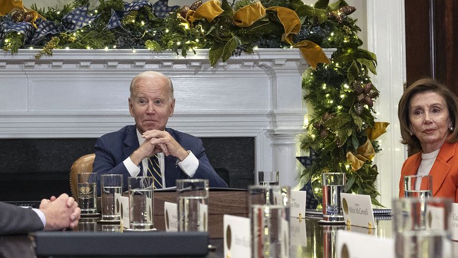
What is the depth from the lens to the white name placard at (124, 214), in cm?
282.6
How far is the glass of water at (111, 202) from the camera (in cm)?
292.8
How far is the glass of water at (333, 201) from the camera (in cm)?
300.2
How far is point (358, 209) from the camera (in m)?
2.88
